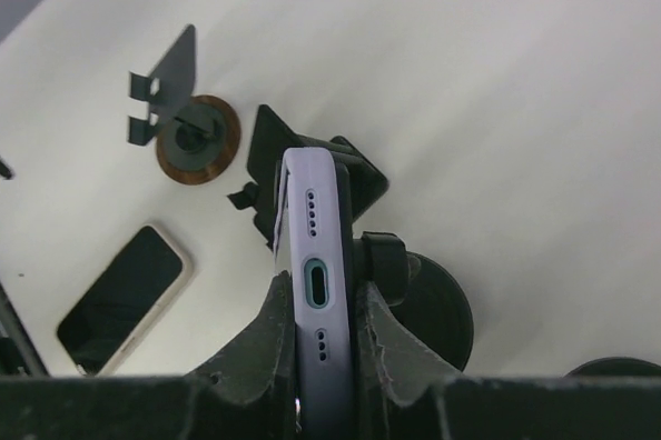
Input: How long does the phone at (111, 317) measure from end to end, in millimetres? No need to be exact. Format: JSON
Output: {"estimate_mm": 150}
Input: Say the depth of the phone at (111, 317). I need it in millimetres. No need to be exact. Format: JSON
Output: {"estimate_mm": 455}
